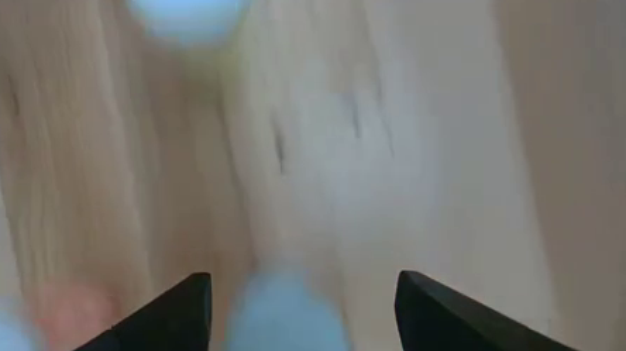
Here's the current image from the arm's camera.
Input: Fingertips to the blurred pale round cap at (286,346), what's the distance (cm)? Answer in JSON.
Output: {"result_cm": 1.3}
